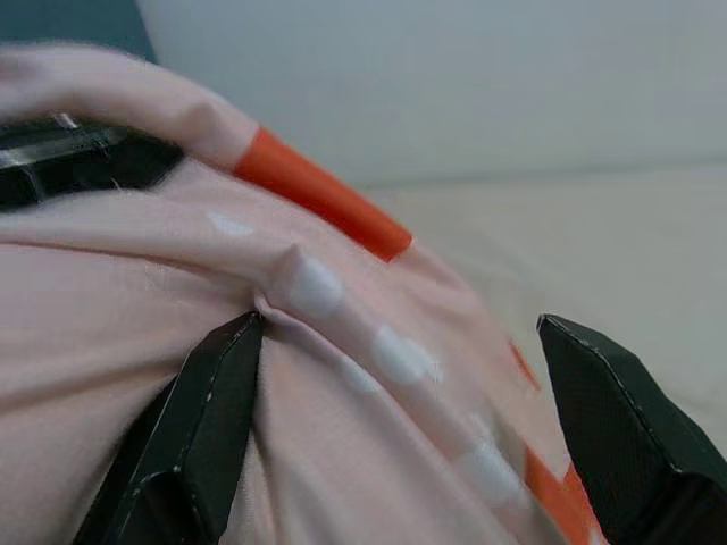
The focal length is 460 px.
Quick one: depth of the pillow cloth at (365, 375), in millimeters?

Its depth is about 102 millimeters.

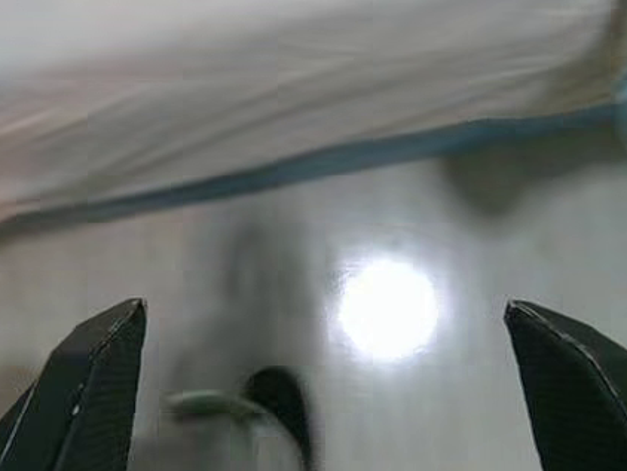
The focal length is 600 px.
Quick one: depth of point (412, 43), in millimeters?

Its depth is about 292 millimeters.

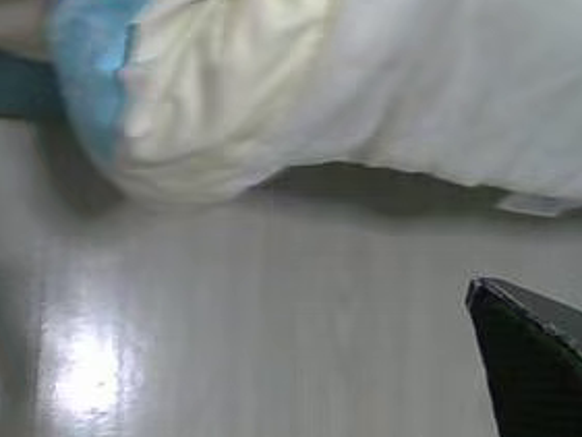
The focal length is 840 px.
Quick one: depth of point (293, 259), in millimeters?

Its depth is about 744 millimeters.

